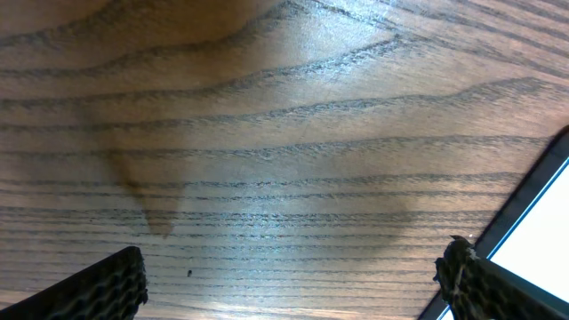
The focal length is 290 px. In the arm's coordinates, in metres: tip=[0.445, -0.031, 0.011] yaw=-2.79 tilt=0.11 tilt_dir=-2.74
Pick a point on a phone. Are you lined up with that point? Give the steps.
Phone: pixel (522, 243)
Spot straight below the gripper: (277, 227)
Offset right in the image: about 0.107 m
Offset up in the image: about -0.014 m
Image right, in the arm's axes = (cos(yaw), sin(yaw)) = (cos(-2.79), sin(-2.79)) = (-0.939, -0.344)
Image up, in the arm's axes = (-sin(yaw), cos(yaw)) = (0.344, -0.939)
Move = offset right * image right + offset up * image up = 0.107 * (-0.939, -0.344) + (-0.014) * (0.344, -0.939) = (-0.105, -0.024) m
Target = tip + move = (0.445, -0.031) + (-0.105, -0.024) = (0.340, -0.055) m
Length of the move = sqrt((-0.105)^2 + (-0.024)^2) = 0.108 m
Lined up (within 0.02 m)? 0.108 >= 0.02, so no
